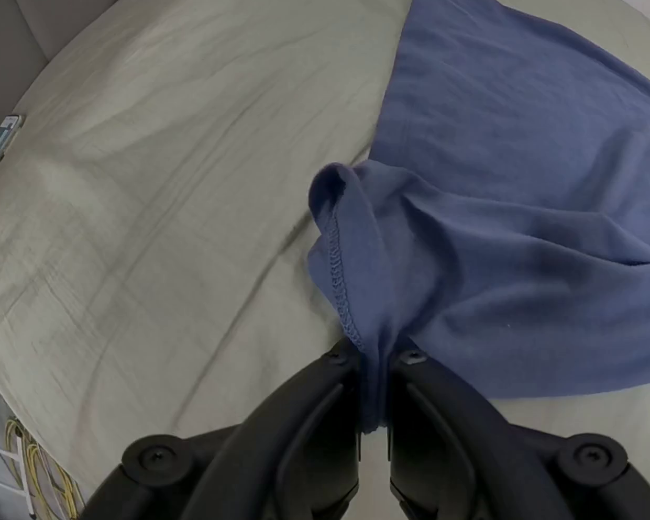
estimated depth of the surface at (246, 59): 19.4 cm.
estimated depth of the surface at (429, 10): 20.6 cm.
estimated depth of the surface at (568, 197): 14.4 cm.
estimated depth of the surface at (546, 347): 12.3 cm.
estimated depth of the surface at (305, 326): 13.2 cm.
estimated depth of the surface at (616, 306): 11.9 cm.
